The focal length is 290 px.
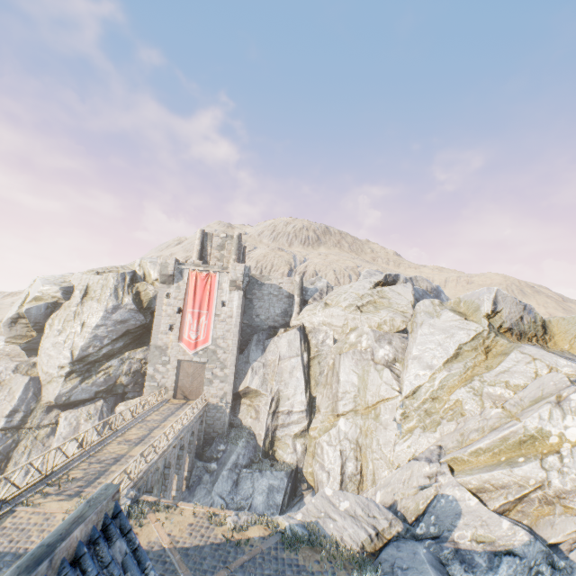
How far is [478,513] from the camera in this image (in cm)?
1086

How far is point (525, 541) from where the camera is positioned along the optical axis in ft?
30.2

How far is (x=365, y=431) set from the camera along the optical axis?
21062 millimetres

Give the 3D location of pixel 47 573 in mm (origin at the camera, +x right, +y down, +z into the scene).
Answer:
(-1693, 2010, 2025)

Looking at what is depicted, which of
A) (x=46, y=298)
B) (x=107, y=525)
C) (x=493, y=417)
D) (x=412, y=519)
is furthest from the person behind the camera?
(x=46, y=298)

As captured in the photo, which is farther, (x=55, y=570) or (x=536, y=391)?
(x=536, y=391)

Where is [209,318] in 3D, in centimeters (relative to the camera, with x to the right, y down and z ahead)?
(-843, 323, 3084)

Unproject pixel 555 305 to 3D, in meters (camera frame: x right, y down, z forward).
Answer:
(54.13, 3.55, 58.22)

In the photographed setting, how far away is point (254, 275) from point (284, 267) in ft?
124

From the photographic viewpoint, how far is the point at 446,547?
1026 cm

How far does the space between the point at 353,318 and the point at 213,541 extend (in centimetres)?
2177

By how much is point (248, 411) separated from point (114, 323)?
17.0 metres

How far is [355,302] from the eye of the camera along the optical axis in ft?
101

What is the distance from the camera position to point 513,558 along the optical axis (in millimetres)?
8859

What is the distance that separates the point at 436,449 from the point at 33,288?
1763 inches

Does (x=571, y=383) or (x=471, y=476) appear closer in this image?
(x=471, y=476)

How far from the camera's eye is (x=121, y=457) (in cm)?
1658

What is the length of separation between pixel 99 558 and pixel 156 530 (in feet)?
38.9

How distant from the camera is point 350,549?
429 inches

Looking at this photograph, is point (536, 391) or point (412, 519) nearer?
point (412, 519)

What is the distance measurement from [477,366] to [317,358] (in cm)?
1437

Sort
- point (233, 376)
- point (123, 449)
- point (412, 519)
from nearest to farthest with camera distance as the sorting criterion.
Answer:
point (412, 519) → point (123, 449) → point (233, 376)

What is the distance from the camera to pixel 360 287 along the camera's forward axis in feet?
110
